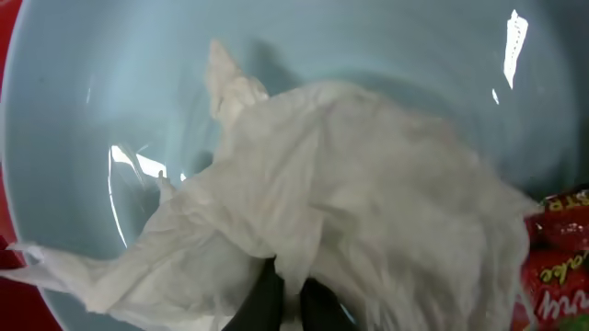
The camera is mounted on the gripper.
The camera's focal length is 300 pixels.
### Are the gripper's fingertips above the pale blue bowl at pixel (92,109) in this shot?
no

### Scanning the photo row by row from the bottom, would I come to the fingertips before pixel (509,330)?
no

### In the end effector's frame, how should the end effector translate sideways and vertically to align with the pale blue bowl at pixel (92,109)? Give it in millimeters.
66 mm to the left / 46 mm up

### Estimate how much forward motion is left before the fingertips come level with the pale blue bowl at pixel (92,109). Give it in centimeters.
approx. 2.5 cm

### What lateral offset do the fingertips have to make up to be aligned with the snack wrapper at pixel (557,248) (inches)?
2.9 in to the right

